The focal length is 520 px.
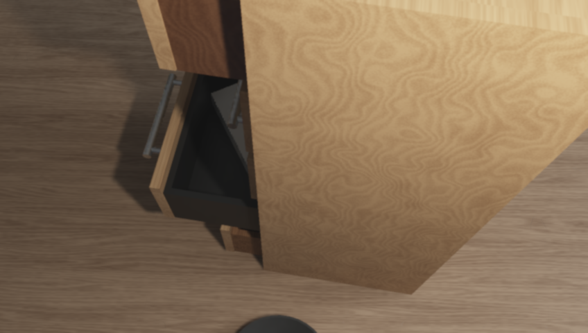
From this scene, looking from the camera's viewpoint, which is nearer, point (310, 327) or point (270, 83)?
point (270, 83)

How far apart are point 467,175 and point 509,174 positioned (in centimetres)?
3.1

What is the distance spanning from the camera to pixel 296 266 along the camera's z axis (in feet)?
2.354

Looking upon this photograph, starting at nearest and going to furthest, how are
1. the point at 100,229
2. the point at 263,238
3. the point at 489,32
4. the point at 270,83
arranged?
the point at 489,32 → the point at 270,83 → the point at 263,238 → the point at 100,229

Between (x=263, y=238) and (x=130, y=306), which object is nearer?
(x=263, y=238)

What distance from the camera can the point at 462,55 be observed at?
0.935ft

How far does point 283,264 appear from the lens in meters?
0.718

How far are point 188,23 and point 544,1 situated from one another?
0.203 m

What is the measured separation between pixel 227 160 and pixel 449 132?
0.399 metres

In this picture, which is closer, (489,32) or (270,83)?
(489,32)

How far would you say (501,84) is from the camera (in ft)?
0.992

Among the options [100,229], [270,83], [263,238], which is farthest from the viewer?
[100,229]

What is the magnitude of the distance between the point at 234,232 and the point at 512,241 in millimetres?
425

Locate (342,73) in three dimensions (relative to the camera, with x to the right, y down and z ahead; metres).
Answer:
(0.030, -0.057, 0.316)

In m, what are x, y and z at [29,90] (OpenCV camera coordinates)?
(-0.452, -0.130, 0.887)

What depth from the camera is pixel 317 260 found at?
2.213 ft

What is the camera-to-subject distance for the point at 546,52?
0.895ft

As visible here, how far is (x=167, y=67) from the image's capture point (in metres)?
0.369

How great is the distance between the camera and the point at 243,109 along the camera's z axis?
0.403 m

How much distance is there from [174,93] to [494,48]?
69.4 centimetres

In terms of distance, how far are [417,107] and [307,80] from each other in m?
0.074

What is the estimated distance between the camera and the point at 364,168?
42.4 cm

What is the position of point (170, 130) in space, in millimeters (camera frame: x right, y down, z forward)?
(-146, -43, 615)
